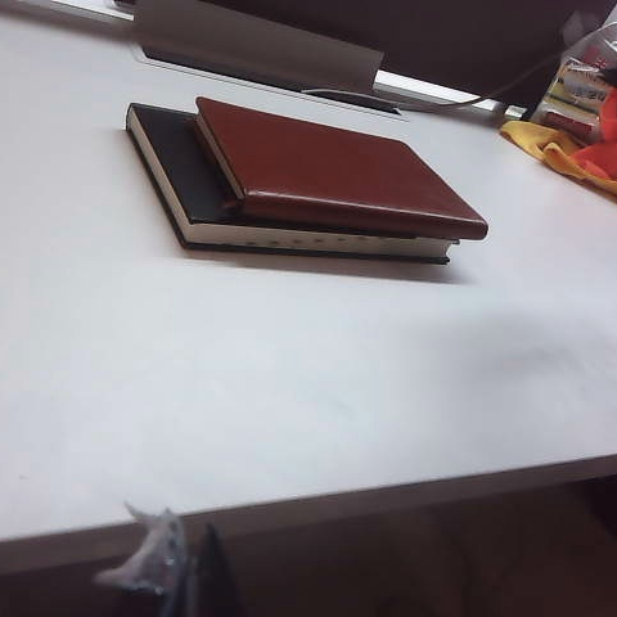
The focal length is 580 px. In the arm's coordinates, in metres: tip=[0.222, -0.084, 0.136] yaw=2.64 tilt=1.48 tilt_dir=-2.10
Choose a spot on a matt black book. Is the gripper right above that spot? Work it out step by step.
Matt black book: pixel (176, 166)
Where the gripper would land: below the picture
Offset right in the picture ≈ -0.023 m
Offset up in the picture ≈ 0.339 m
Picture right, in the arm's axes = (cos(yaw), sin(yaw)) = (cos(2.64), sin(2.64)) = (-0.877, 0.481)
Picture up, in the arm's axes = (-sin(yaw), cos(yaw)) = (-0.481, -0.877)
Move = offset right × picture right + offset up × picture up = -0.023 × (-0.877, 0.481) + 0.339 × (-0.481, -0.877) = (-0.143, -0.308) m
Goal = tip + move = (0.222, -0.084) + (-0.143, -0.308) = (0.079, -0.392) m
Distance to move = √((-0.143)² + (-0.308)²) = 0.340 m
Lined up (within 0.02 m)? 0.340 ≥ 0.02, so no
